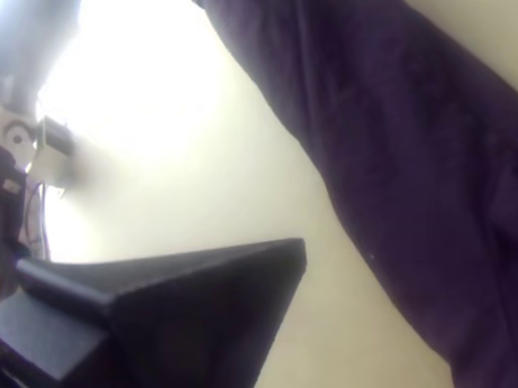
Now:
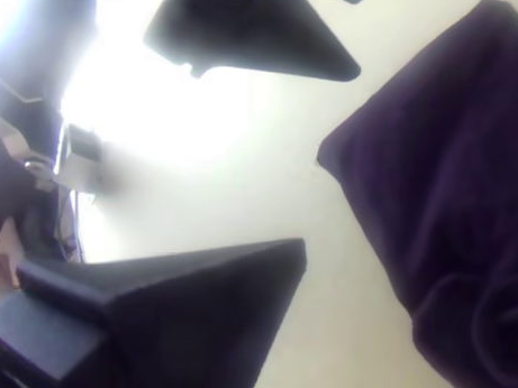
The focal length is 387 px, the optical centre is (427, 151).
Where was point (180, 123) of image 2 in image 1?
[153, 122]
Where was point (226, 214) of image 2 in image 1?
[193, 211]
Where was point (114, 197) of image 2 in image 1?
[83, 192]
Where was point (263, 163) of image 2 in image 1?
[232, 161]
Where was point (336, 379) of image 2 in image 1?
[296, 377]
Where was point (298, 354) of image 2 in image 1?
hidden
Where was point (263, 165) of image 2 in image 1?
[232, 163]
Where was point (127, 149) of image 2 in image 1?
[99, 145]
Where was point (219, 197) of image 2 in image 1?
[187, 194]
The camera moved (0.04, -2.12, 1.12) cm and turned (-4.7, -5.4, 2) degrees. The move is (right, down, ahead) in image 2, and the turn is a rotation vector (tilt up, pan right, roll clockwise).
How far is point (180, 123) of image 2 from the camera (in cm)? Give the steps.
Match in image 1: (153, 122)
Lens distortion: too large to triangulate
Estimated depth ≈ 34.6 cm
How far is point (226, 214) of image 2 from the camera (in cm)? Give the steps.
Match in image 1: (193, 211)
Lens distortion: too large to triangulate
Estimated depth ≈ 29.9 cm
